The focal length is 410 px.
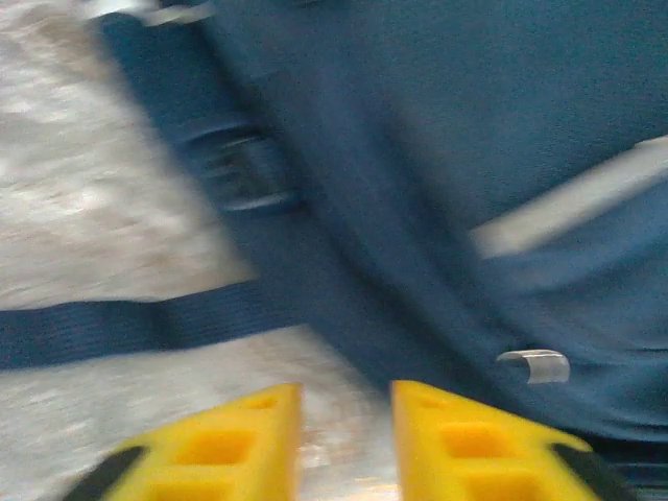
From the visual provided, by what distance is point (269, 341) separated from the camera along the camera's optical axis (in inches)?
7.18

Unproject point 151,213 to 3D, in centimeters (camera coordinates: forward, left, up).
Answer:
(19.1, 8.8, 1.8)

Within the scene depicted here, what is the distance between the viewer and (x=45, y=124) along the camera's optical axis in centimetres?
19.5

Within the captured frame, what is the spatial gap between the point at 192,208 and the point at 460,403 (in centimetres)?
15.9

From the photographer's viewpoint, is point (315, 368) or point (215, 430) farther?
point (315, 368)

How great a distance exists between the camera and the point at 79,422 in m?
0.158

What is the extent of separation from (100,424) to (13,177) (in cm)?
11.7

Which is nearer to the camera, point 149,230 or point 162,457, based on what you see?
point 162,457

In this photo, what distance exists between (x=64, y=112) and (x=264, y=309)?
13.9 cm

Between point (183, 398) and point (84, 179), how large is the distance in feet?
0.366

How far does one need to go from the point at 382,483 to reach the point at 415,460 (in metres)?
0.122

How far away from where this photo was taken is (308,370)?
182mm

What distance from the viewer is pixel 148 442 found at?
65 mm

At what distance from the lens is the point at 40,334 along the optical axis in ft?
0.531

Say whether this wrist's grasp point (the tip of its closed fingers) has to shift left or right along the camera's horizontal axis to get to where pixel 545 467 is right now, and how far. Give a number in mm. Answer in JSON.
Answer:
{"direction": "right", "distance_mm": 28}

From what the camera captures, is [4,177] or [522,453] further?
[4,177]

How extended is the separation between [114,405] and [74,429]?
0.015 metres

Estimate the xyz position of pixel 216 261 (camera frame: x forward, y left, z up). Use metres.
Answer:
(0.190, 0.057, -0.005)

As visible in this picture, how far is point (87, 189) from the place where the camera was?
0.619ft

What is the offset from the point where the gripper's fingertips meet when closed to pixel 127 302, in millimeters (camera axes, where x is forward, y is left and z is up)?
(81, 92, 13)

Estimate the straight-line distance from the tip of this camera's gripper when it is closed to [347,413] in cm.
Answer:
9.3

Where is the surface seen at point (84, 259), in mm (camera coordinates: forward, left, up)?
(178, 112, -4)

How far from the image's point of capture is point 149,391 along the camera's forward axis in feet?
0.545

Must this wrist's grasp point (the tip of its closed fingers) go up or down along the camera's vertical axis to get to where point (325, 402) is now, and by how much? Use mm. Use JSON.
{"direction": "down", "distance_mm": 31}

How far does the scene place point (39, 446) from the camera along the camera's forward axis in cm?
15.3
